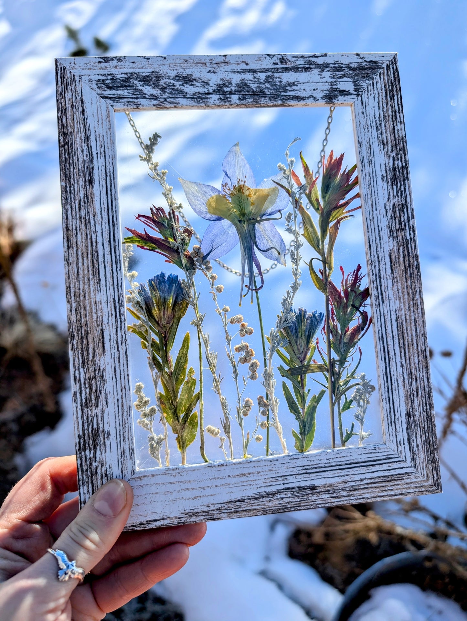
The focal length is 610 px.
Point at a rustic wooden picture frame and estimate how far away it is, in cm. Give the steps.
Pixel: (108, 303)
Edge pixels: (193, 57), (290, 508)
Apparent size = √((290 − 193)² + (508 − 57)²) = 461 px
Actual size ≈ 22.5 cm
Distance = focal length × actual size ÷ apparent size = 610 × 22.5 ÷ 461 = 29.8 cm
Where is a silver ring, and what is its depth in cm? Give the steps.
Pixel: (66, 566)
Edge pixels: (49, 548), (79, 579)
Apparent size = √((79 − 49)² + (579 − 548)²) = 43 px
Actual size ≈ 2.0 cm
Distance = focal length × actual size ÷ apparent size = 610 × 2.0 ÷ 43 = 28.4 cm
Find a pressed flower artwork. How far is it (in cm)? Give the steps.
Pixel: (247, 295)
Edge pixels: (232, 112), (259, 457)
Apparent size = √((259 − 232)² + (457 − 112)²) = 346 px
Actual size ≈ 17.6 cm
Distance = focal length × actual size ÷ apparent size = 610 × 17.6 ÷ 346 = 31.0 cm
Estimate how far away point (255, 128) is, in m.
0.310
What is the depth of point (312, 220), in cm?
31.1
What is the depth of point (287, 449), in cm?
30.5
